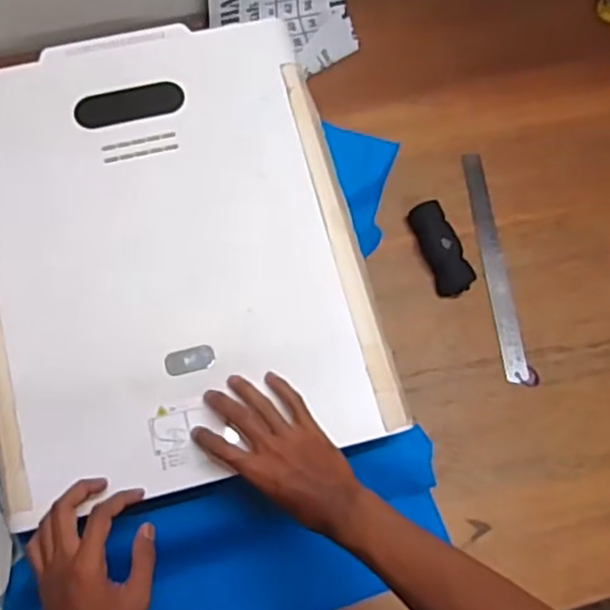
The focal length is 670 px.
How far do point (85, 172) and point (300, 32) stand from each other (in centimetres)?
45.7

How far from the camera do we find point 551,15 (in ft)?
3.554

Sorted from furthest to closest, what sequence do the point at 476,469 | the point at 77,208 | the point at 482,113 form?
1. the point at 482,113
2. the point at 476,469
3. the point at 77,208

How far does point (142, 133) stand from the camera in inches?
29.24

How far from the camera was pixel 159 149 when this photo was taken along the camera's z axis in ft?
2.425

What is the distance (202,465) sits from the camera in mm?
636

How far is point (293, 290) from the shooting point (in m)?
0.705

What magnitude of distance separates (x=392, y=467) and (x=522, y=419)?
0.648 ft

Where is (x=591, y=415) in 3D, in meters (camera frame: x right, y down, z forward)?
(0.358, 0.139, 0.865)

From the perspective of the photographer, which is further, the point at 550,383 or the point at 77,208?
the point at 550,383

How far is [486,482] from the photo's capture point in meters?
0.825

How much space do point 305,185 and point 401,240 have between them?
0.225 metres

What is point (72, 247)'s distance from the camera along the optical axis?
2.294 ft

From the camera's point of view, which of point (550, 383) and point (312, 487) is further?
point (550, 383)

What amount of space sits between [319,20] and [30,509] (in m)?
0.786

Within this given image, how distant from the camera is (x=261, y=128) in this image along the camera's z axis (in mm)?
748

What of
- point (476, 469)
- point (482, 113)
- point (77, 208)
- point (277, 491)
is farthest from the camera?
point (482, 113)

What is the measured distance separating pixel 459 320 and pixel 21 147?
570 millimetres

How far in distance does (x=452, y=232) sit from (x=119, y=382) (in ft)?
1.582

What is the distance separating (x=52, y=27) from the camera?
1.002m

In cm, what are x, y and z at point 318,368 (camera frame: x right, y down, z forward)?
(1.3, 6.5, 69.0)

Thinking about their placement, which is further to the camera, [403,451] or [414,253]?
[414,253]

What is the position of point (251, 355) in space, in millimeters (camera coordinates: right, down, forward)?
(-55, 52, 686)
